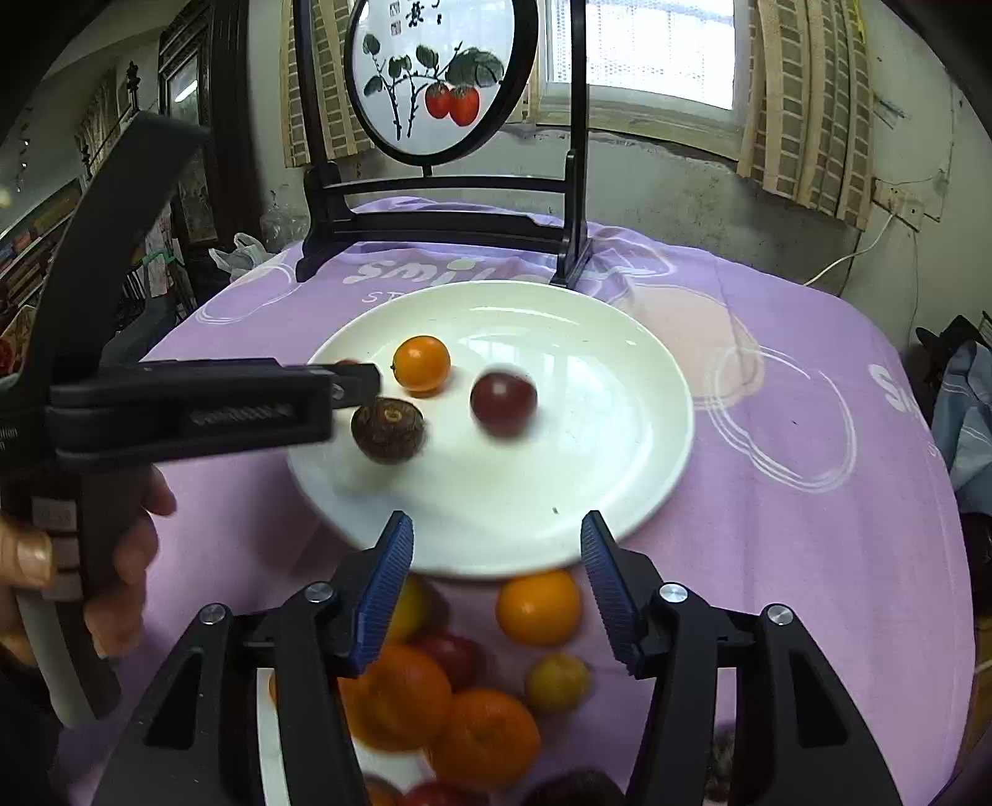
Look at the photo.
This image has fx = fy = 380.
Input: Using top-left origin pixel coordinates, which of the dark fruit at <387, 429> or the dark red tomato at <459, 656> has the maximum vertical coordinate?
Output: the dark red tomato
Input: Would an on-camera flash light the dark red tomato at <459, 656> more strongly than the dark fruit at <387, 429>?
Output: yes
Input: Starting at the camera, which would the arm touch after the shorter straight move, the dark fruit at <387, 429> or the dark red tomato at <459, 656>?
Output: the dark red tomato
Input: Cropping away the upper part of the picture bit by bit, which of the dark red tomato at <459, 656> or the dark fruit at <387, 429> is the last to remain?
Output: the dark red tomato
